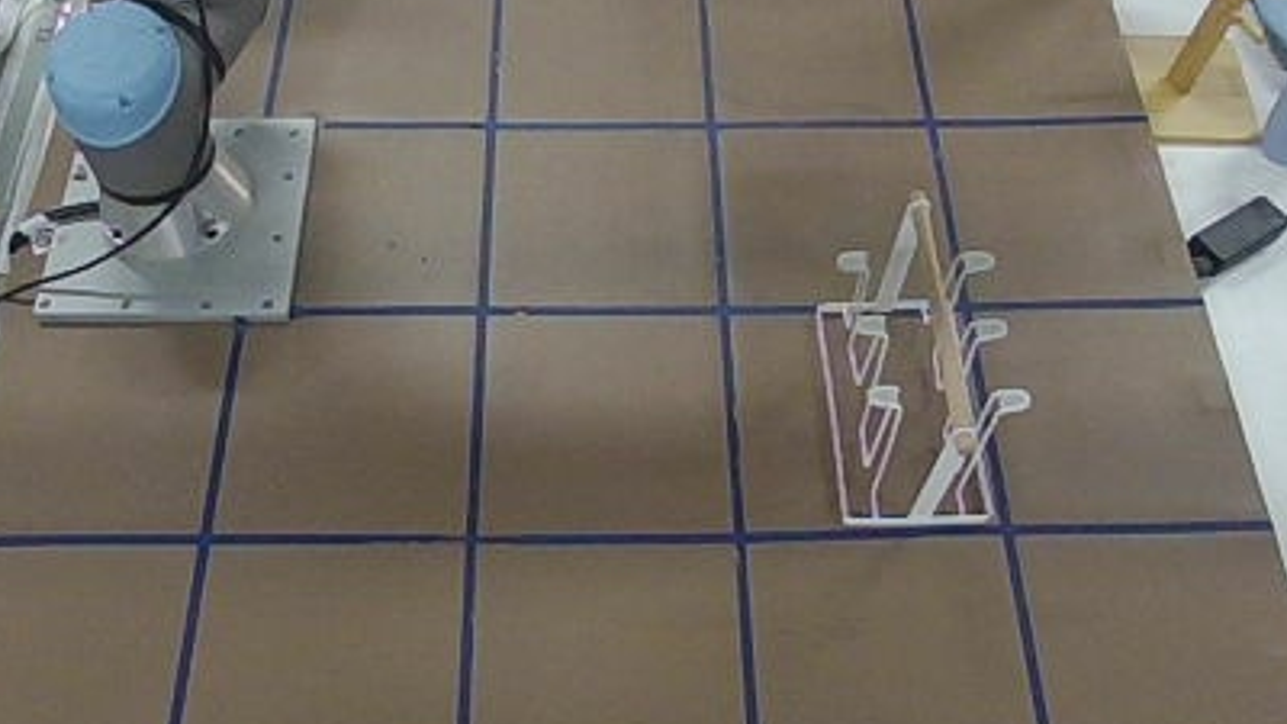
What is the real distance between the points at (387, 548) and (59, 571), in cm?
29.0
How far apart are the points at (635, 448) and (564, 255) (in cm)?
22.8
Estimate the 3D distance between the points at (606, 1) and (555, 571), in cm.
70.0
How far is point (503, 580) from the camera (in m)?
1.042
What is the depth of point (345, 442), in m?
1.111
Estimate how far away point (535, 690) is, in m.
0.998
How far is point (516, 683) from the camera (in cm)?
99.9
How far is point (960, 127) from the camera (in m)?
1.294
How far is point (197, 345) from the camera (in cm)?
116.0
